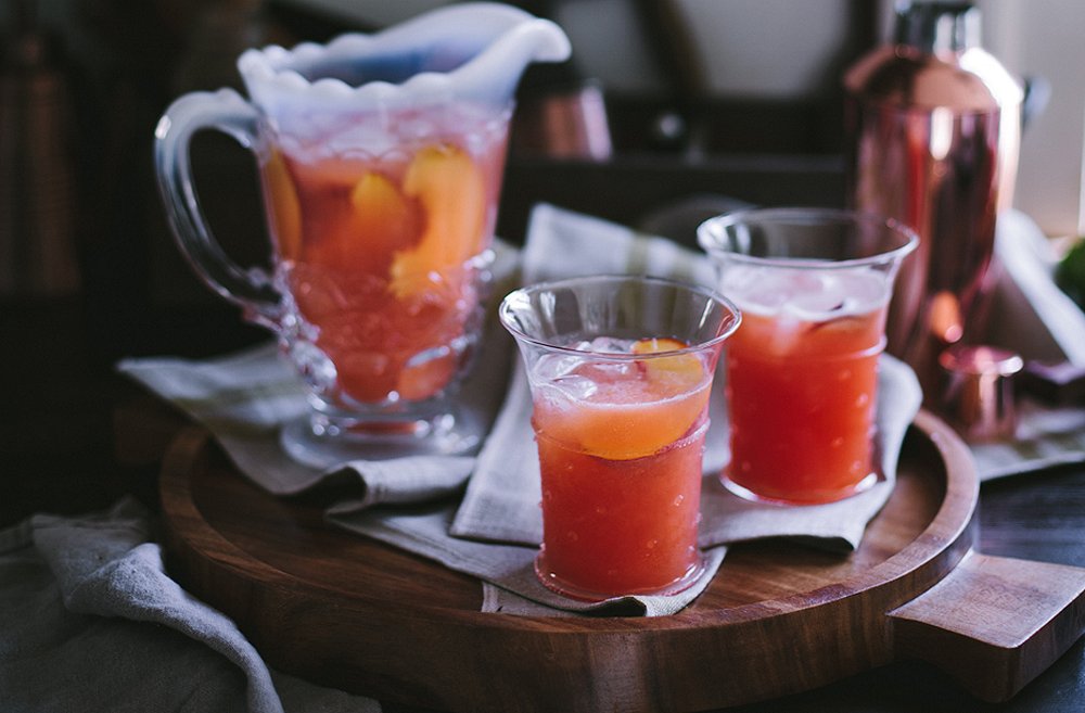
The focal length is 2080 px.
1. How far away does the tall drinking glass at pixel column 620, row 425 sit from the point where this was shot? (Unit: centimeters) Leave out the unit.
76.3
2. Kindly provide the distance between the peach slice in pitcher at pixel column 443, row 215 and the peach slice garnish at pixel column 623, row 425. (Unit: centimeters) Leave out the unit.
15.8
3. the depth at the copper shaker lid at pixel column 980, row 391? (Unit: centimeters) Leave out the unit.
95.7
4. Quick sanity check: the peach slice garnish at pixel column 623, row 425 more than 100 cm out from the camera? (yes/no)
No.
